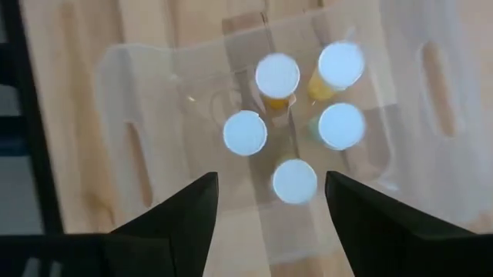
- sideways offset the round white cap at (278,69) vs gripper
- 5 mm right
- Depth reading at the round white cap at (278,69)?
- 147 mm
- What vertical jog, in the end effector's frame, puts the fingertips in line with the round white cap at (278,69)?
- 42 mm up
